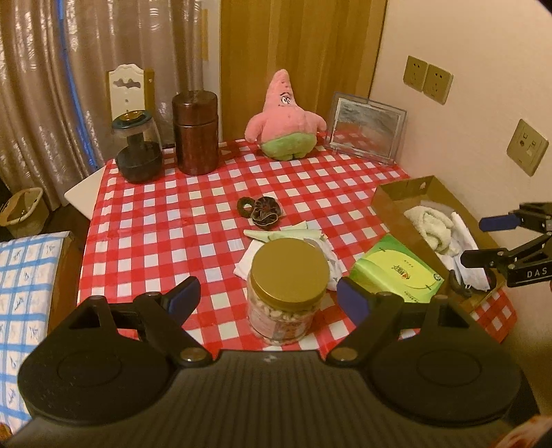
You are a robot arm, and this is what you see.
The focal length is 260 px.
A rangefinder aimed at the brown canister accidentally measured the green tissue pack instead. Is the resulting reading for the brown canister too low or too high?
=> too low
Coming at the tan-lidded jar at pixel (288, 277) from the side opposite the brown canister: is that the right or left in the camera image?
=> right
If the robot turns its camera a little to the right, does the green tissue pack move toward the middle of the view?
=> yes
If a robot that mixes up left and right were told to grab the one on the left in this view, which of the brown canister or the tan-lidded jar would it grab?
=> the tan-lidded jar
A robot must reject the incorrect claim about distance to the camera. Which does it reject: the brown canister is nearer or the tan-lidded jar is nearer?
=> the brown canister is nearer
